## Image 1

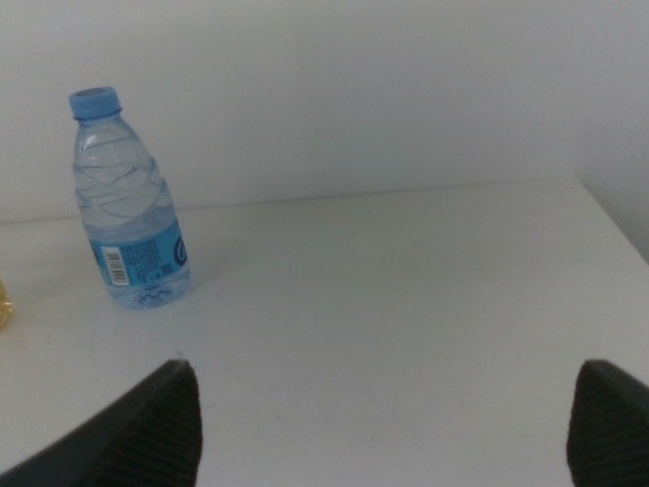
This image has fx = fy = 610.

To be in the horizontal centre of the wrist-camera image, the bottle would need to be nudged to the right.
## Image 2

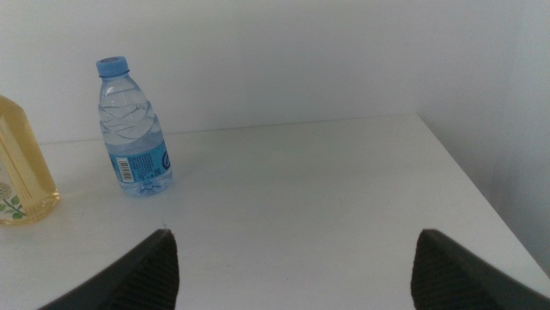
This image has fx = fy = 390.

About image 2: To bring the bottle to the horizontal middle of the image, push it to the right.
